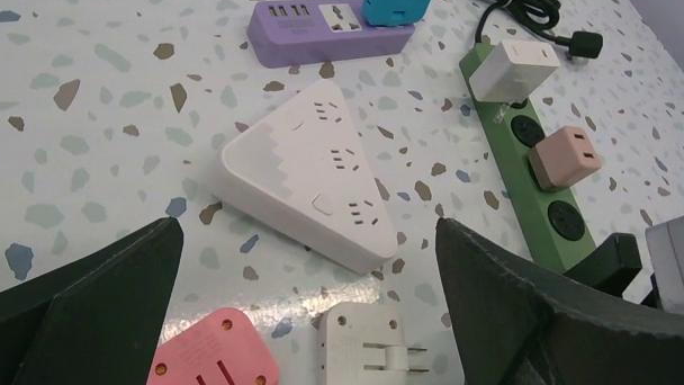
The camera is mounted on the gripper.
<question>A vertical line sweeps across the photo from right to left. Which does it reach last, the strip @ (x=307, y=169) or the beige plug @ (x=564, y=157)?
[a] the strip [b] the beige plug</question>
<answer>a</answer>
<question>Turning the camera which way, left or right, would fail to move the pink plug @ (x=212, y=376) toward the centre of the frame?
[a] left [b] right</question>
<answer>b</answer>
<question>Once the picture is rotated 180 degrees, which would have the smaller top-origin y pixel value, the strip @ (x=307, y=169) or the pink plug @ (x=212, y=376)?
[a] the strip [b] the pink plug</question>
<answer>b</answer>
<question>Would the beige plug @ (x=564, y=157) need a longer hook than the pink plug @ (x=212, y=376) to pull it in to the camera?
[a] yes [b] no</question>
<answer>a</answer>
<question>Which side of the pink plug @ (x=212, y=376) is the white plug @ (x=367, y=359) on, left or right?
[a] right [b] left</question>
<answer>a</answer>
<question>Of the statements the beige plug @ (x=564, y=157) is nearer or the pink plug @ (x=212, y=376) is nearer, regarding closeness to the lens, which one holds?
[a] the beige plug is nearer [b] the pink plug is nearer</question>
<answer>b</answer>
